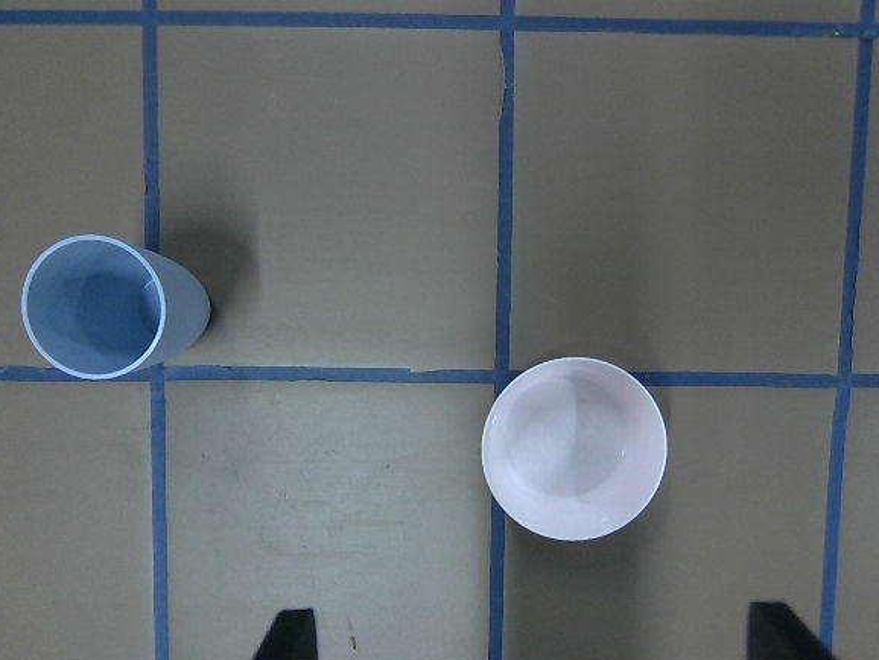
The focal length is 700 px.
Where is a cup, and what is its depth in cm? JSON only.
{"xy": [111, 307], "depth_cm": 46.9}
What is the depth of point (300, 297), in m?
0.488
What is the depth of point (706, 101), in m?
0.476
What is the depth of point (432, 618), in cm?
50.8
